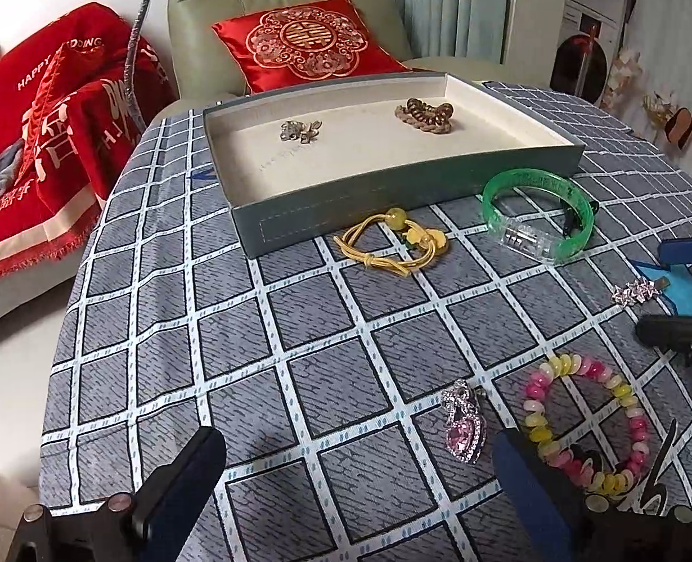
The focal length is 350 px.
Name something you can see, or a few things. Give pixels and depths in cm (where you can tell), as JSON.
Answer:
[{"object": "pink heart pendant", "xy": [464, 427], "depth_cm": 11.6}, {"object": "grey tray", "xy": [410, 190], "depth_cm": 20.4}, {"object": "red throw", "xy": [5, 134]}, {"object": "yellow cord bracelet", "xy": [391, 241]}, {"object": "red cushion", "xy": [306, 41], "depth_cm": 74.0}, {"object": "brown bracelet", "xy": [425, 116]}]

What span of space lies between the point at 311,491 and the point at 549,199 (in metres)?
0.254

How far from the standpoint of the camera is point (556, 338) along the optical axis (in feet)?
0.485

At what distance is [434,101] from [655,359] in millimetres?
359

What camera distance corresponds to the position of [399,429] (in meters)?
0.124

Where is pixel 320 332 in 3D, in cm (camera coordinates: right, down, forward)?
(-1.2, 2.3, 15.6)

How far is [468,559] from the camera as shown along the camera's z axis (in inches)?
3.41

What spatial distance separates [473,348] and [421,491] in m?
0.069

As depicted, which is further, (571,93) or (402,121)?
(571,93)

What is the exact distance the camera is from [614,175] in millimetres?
281

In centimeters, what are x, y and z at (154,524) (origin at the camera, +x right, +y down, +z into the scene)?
(-4.5, 5.3, 5.6)

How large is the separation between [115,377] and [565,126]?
529mm

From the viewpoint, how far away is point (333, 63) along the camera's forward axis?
754 millimetres

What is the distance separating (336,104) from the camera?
1.145 feet

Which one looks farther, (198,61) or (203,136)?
(198,61)

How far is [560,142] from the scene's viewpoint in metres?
0.262

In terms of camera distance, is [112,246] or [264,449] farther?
[112,246]

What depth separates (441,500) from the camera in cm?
10.3
